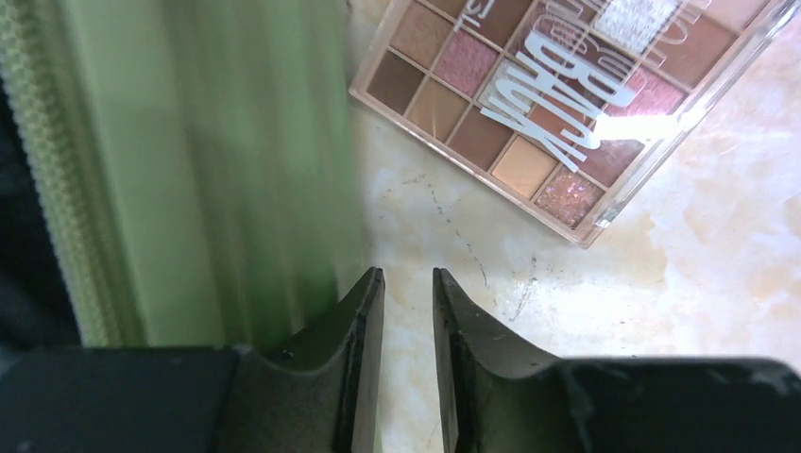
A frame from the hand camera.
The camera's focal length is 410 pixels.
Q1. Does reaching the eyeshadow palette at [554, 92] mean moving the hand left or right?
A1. Right, as far as I can tell.

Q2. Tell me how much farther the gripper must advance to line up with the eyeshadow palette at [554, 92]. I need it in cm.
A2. Around 4.8 centimeters to go.

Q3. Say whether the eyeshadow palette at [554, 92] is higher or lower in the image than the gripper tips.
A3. In the image, the eyeshadow palette at [554, 92] appears higher than the gripper tips.

